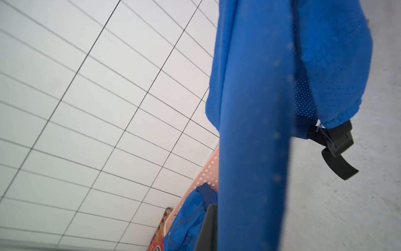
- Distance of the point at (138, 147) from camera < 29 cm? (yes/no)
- no
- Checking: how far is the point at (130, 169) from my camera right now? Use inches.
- I'd say 19 in.
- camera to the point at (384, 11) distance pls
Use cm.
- The point at (384, 11) sits about 27 cm away.
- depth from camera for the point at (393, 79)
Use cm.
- Approximately 22 cm.
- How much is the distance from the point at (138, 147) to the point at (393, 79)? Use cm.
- Roughly 58 cm in a straight line.
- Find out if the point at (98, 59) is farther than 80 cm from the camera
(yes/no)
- no
